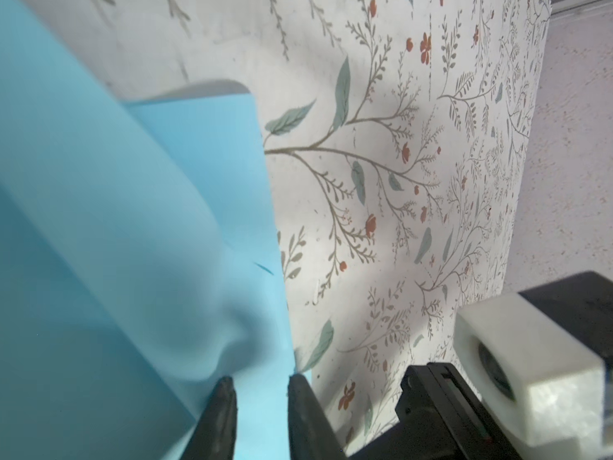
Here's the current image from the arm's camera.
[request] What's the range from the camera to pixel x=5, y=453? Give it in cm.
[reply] 5.0 centimeters
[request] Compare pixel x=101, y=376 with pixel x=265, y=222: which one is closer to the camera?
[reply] Pixel x=101, y=376
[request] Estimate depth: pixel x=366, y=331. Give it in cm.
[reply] 17.5 centimeters
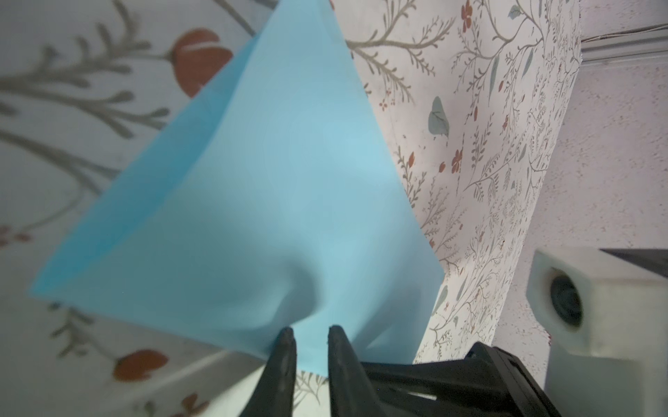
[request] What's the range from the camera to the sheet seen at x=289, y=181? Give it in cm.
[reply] 7.9 centimeters
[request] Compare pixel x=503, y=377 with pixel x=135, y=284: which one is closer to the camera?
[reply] Pixel x=135, y=284
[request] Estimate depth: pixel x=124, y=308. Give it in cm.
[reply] 5.7 centimeters
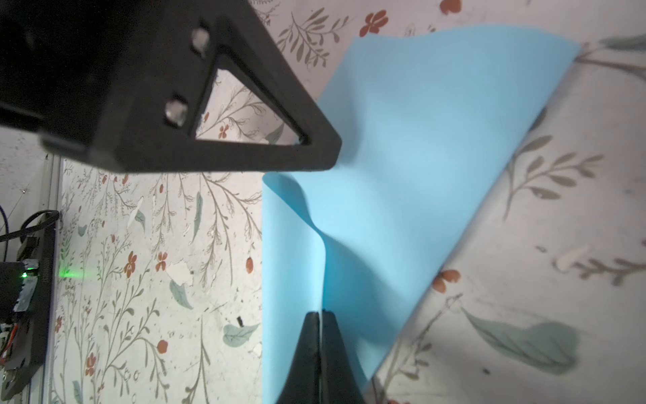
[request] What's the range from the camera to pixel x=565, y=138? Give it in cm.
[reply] 7.7 centimeters
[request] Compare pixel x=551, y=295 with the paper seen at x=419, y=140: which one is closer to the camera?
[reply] Pixel x=551, y=295
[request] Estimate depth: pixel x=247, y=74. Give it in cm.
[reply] 9.3 centimeters
